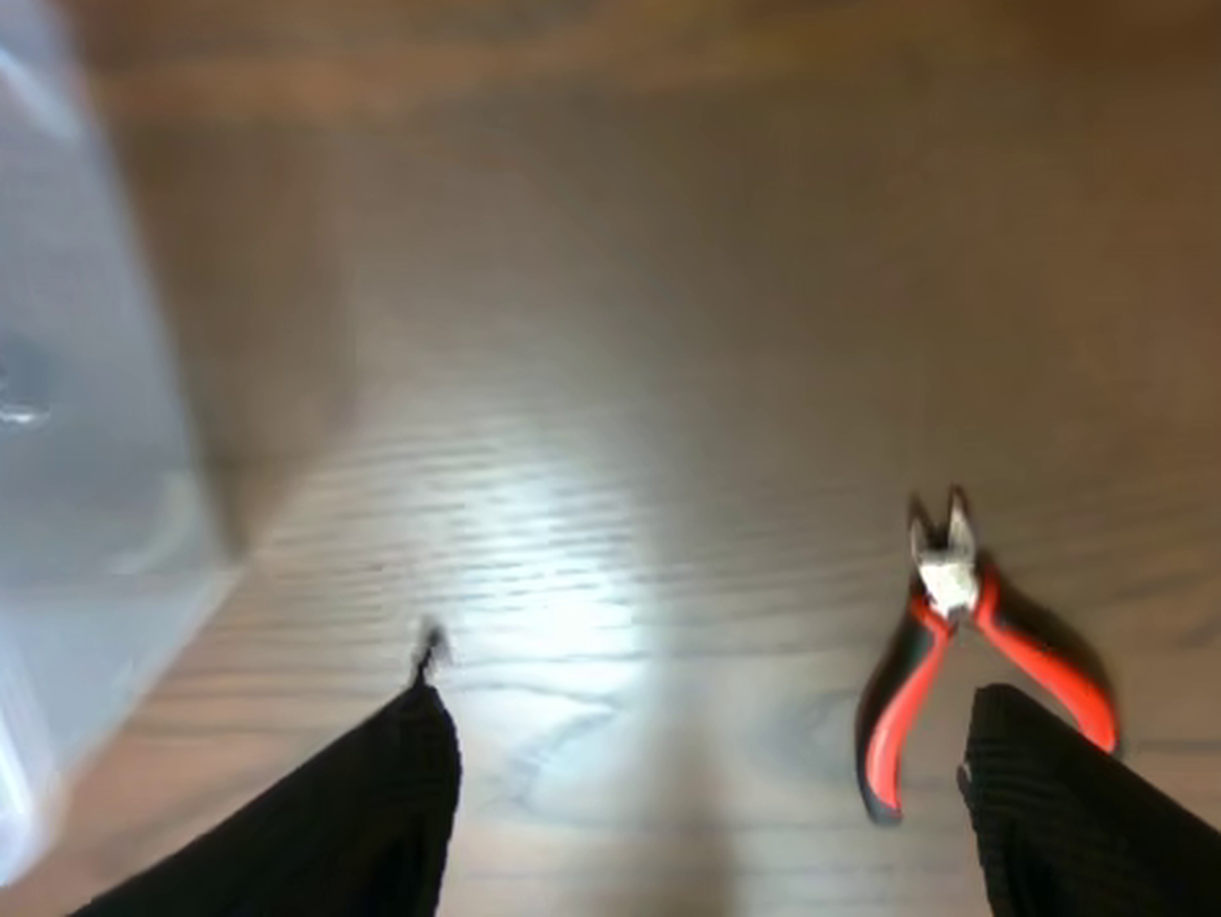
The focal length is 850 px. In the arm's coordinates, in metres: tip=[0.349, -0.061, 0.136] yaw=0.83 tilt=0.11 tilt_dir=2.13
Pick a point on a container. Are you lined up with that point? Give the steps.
Container: pixel (58, 570)
Where the gripper would land: (694, 405)
Error right in the picture ≈ -0.191 m
Error up in the picture ≈ -0.052 m
Picture right, in the arm's axes = (cos(yaw), sin(yaw)) = (cos(0.83), sin(0.83)) = (0.675, 0.738)
Picture up, in the arm's axes = (-sin(yaw), cos(yaw)) = (-0.738, 0.675)
Move = error right × picture right + error up × picture up = -0.191 × (0.675, 0.738) + (-0.052) × (-0.738, 0.675) = (-0.091, -0.176) m
Goal = tip + move = (0.349, -0.061) + (-0.091, -0.176) = (0.258, -0.237) m
Length of the move = √((-0.091)² + (-0.176)²) = 0.198 m
Lined up (within 0.02 m)? 0.198 ≥ 0.02, so no
